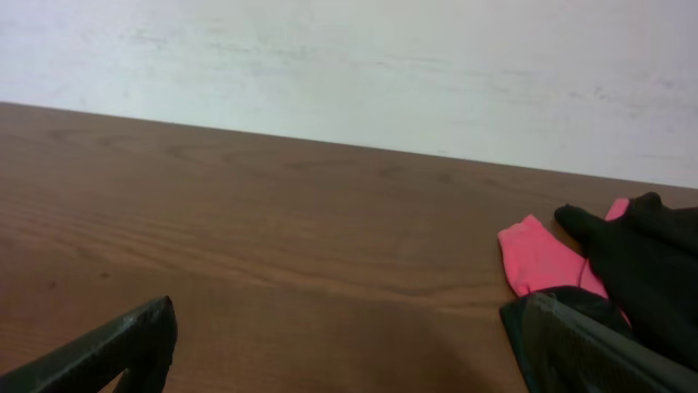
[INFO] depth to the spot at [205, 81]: 23 inches.
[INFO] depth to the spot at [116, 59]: 23 inches.
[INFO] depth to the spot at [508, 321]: 12 inches.
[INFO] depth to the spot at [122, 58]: 23 inches.
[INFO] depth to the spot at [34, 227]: 15 inches.
